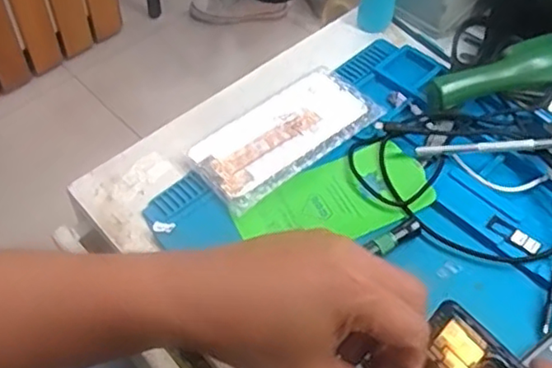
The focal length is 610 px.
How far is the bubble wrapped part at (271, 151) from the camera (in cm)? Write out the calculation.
Endpoints: (209, 186), (349, 86)
Real span ≈ 15.4 cm
Span in pixels = √((349 - 209)² + (186 - 86)²) = 172 px
Distance = focal length · real span / span in pixels = 610 · 15.4 / 172 = 54.6 cm
